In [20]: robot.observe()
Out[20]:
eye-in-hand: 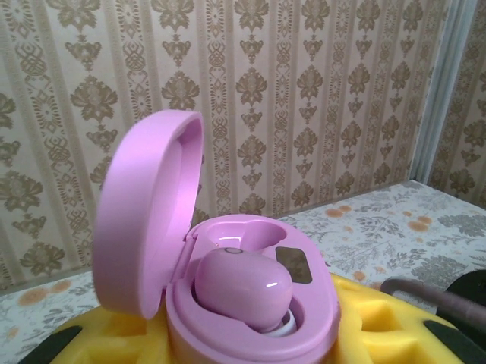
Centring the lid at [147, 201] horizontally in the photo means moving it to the right.
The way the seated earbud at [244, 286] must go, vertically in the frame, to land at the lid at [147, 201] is up.
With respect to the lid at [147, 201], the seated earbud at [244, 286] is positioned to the right in the frame.
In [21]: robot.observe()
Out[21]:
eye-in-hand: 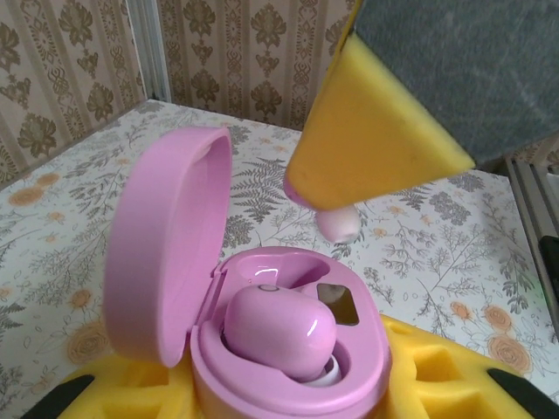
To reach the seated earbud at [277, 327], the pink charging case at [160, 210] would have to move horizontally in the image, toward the right.
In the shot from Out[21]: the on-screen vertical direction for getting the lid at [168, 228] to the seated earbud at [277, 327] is down
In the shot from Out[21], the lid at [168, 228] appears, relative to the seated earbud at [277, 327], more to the left.
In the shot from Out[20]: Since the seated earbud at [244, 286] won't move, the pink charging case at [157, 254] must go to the right in the image to meet it.
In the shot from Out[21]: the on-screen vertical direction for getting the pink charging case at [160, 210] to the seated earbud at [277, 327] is down
